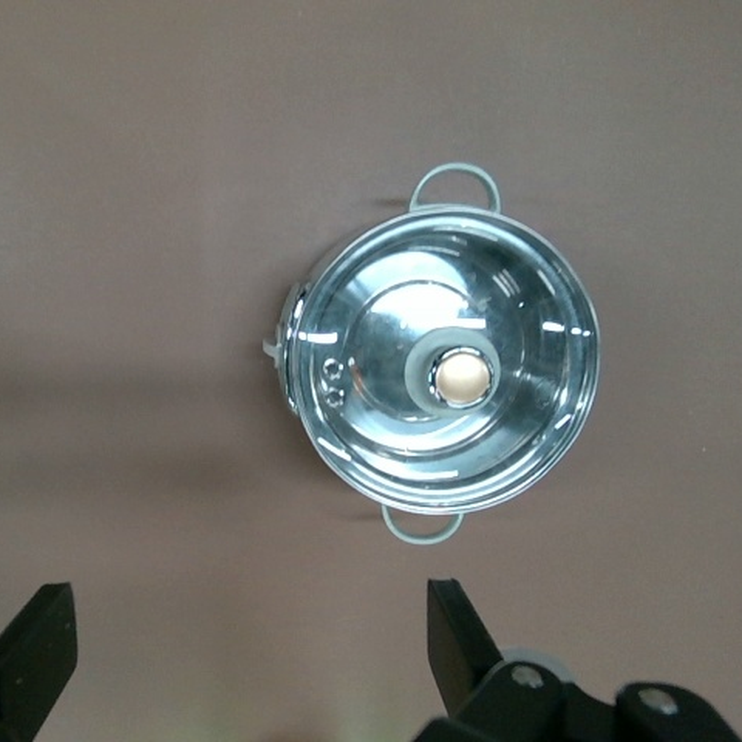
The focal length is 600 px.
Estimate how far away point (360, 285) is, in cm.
54.2
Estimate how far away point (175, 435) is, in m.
0.612
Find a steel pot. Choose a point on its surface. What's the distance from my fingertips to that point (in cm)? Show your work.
Where the fingertips would meet: at (252, 591), depth: about 16.4 cm
Steel pot: at (433, 348), depth: about 42.8 cm
Ahead = object depth - fingertip depth = 42.8 - 16.4 = 26.4 cm
Right of the fingertips: about 11.2 cm
Down from the fingertips: about -7.8 cm
Distance = sqrt(ahead^2 + right^2 + down^2) = sqrt(26.4^2 + 11.2^2 + (-7.8)^2) = 29.7 cm
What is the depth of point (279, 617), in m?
0.640
